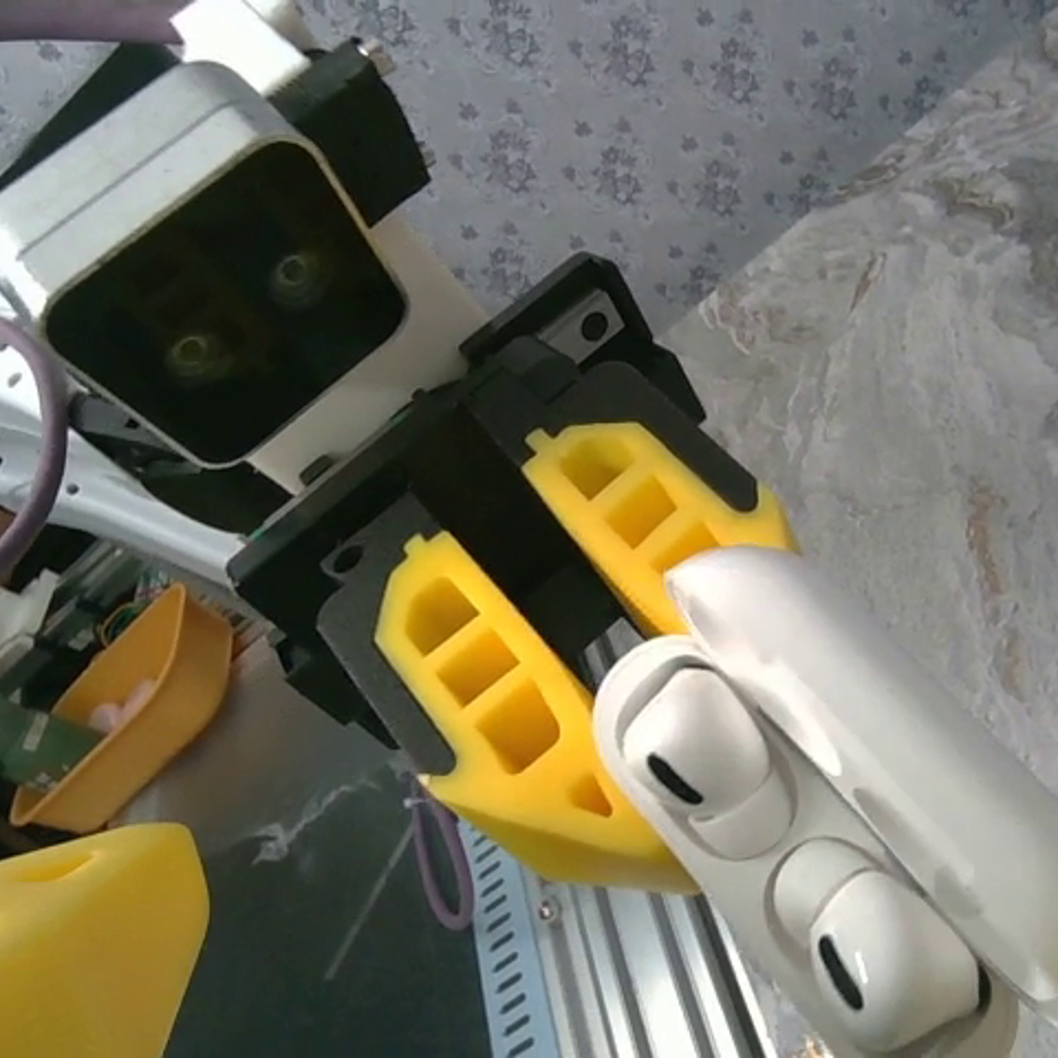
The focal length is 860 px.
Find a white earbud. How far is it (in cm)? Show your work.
Location: (893, 968)
Edge pixels: (817, 974), (926, 903)
Size in the image = sqrt((926 - 817)^2 + (974 - 903)^2) = 130 px
Physical size: about 1.3 cm
Depth = focal length * physical size / size in the image = 860 * 1.3 / 130 = 8.6 cm
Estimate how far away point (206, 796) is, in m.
0.734
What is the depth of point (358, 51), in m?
0.121
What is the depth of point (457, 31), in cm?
58.4
